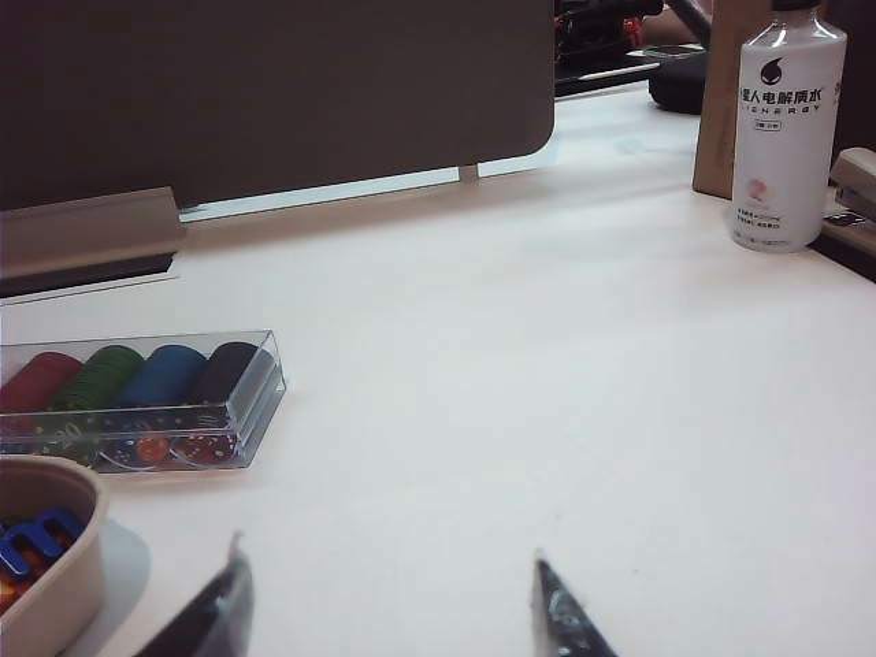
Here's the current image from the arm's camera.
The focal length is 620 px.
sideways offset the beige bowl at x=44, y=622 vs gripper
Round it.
6 in left to line up with the beige bowl at x=44, y=622.
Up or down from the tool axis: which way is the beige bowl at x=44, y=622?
In the tool frame, the vertical direction toward the beige bowl at x=44, y=622 is down.
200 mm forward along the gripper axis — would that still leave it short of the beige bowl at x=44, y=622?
nope
